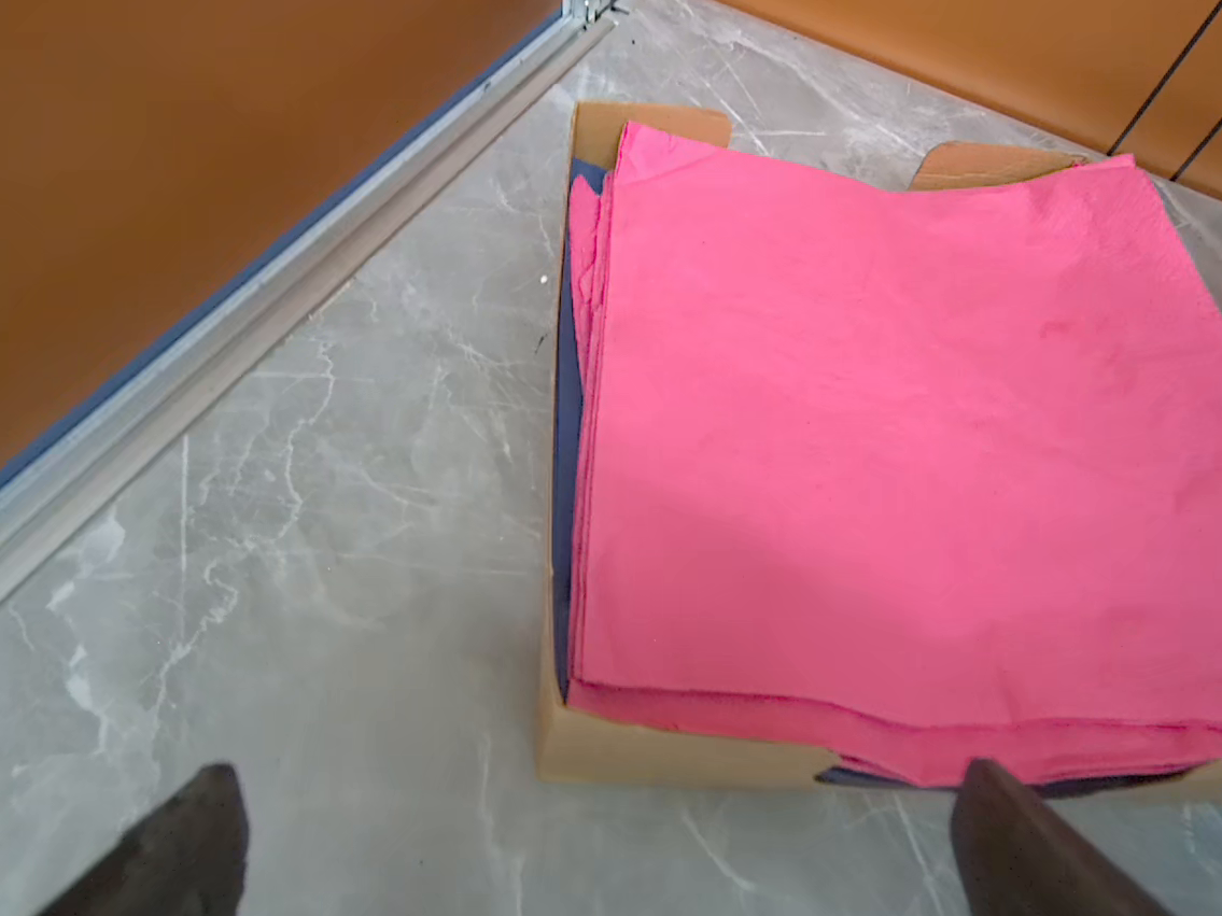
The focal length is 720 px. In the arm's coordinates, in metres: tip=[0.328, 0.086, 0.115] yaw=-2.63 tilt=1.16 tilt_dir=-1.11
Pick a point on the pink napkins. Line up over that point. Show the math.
Pink napkins: pixel (937, 451)
Where the gripper would land: (542, 913)
Error right in the picture ~ 0.108 m
Error up in the picture ~ 0.101 m
Picture right, in the arm's axes = (cos(yaw), sin(yaw)) = (cos(-2.63), sin(-2.63)) = (-0.872, -0.490)
Picture up, in the arm's axes = (-sin(yaw), cos(yaw)) = (0.490, -0.872)
Move = error right * picture right + error up * picture up = 0.108 * (-0.872, -0.490) + 0.101 * (0.490, -0.872) = (-0.045, -0.141) m
New position = tip + move = (0.328, 0.086) + (-0.045, -0.141) = (0.283, -0.055) m
Distance to move = sqrt((-0.045)**2 + (-0.141)**2) = 0.148 m
Lined up before the move (within 0.02 m)? 0.148 >= 0.02, so no
